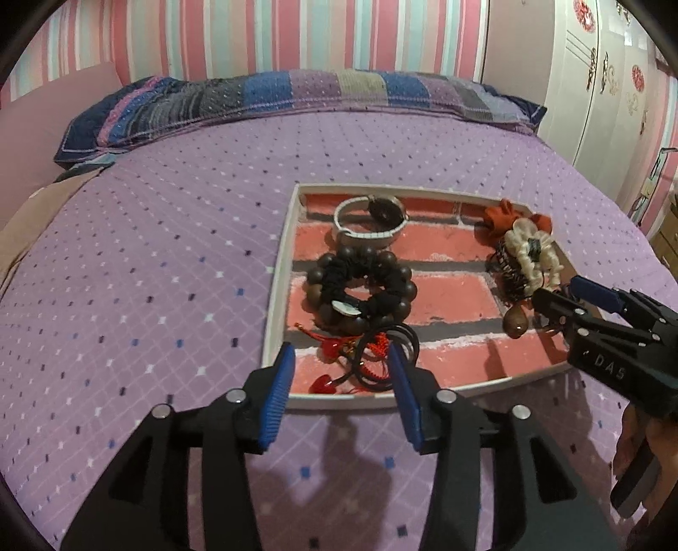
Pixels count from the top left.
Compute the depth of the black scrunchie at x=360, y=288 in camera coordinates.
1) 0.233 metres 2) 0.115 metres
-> 1) 0.233 metres
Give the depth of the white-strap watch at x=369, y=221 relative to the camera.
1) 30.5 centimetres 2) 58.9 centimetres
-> 1) 30.5 centimetres
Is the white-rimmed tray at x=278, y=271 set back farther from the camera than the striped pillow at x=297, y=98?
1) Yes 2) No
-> 2) No
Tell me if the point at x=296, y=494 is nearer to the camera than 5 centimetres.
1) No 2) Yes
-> 1) No
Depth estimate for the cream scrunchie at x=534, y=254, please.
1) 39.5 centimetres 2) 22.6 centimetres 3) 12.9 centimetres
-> 2) 22.6 centimetres
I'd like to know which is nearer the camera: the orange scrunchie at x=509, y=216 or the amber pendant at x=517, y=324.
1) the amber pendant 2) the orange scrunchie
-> 1) the amber pendant
